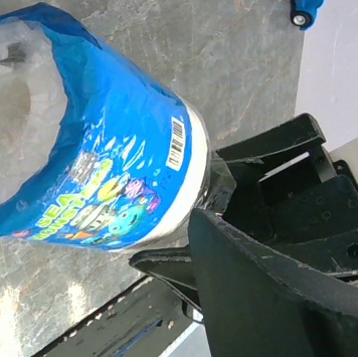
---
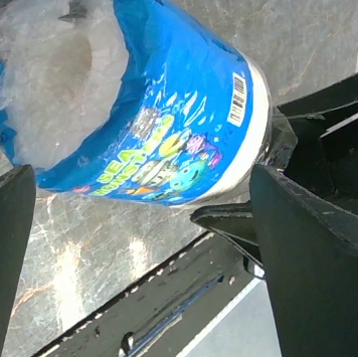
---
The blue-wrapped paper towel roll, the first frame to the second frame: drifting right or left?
right
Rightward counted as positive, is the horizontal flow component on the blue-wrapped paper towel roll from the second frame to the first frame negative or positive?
negative
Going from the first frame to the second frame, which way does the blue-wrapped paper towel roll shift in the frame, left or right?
right
